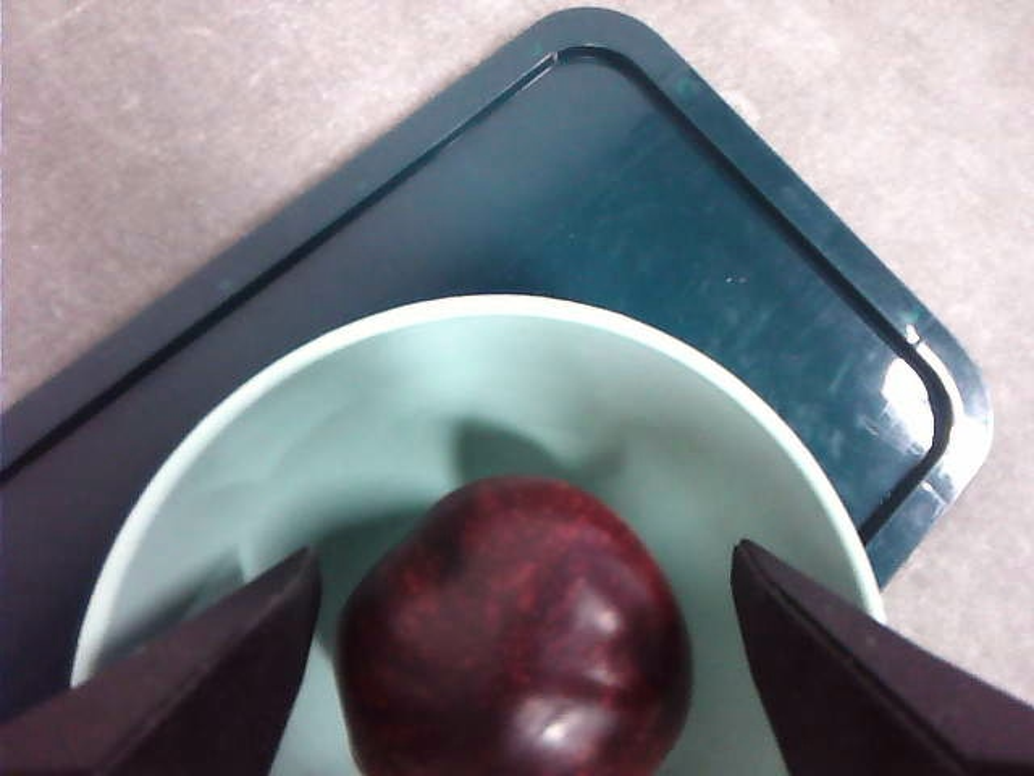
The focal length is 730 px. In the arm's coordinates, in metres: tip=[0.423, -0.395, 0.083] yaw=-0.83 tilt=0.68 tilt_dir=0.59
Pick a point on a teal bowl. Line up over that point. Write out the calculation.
Teal bowl: pixel (487, 372)
Going straight down, the gripper lands at: (535, 565)
Error right in the image ≈ -0.008 m
Error up in the image ≈ 0.037 m
Image right, in the arm's axes = (cos(yaw), sin(yaw)) = (cos(-0.83), sin(-0.83)) = (0.675, -0.738)
Image up, in the arm's axes = (-sin(yaw), cos(yaw)) = (0.738, 0.675)
Move = error right × image right + error up × image up = -0.008 × (0.675, -0.738) + 0.037 × (0.738, 0.675) = (0.022, 0.031) m
Goal = tip + move = (0.423, -0.395) + (0.022, 0.031) = (0.445, -0.364) m
Distance to move = √(0.022² + 0.031²) = 0.038 m
Lined up already (within 0.02 m)? 0.038 ≥ 0.02, so no
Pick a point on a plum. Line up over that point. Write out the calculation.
Plum: pixel (514, 636)
Going straight down, the gripper lands at: (535, 565)
Error right in the image ≈ -0.005 m
Error up in the image ≈ -0.012 m
Image right, in the arm's axes = (cos(yaw), sin(yaw)) = (cos(-0.83), sin(-0.83)) = (0.675, -0.738)
Image up, in the arm's axes = (-sin(yaw), cos(yaw)) = (0.738, 0.675)
Move = error right × image right + error up × image up = -0.005 × (0.675, -0.738) + (-0.012) × (0.738, 0.675) = (-0.012, -0.004) m
Goal = tip + move = (0.423, -0.395) + (-0.012, -0.004) = (0.411, -0.399) m
Distance to move = √((-0.012)² + (-0.004)²) = 0.013 m
Lined up already (within 0.02 m)? 0.013 < 0.02, so yes
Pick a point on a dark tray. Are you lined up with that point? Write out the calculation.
Dark tray: pixel (679, 212)
Going straight down, the gripper lands at: (535, 565)
Error right in the image ≈ 0.045 m
Error up in the image ≈ 0.095 m
Image right, in the arm's axes = (cos(yaw), sin(yaw)) = (cos(-0.83), sin(-0.83)) = (0.675, -0.738)
Image up, in the arm's axes = (-sin(yaw), cos(yaw)) = (0.738, 0.675)
Move = error right × image right + error up × image up = 0.045 × (0.675, -0.738) + 0.095 × (0.738, 0.675) = (0.100, 0.031) m
Goal = tip + move = (0.423, -0.395) + (0.100, 0.031) = (0.523, -0.364) m
Distance to move = √(0.100² + 0.031²) = 0.105 m
Lined up (within 0.02 m)? 0.105 ≥ 0.02, so no
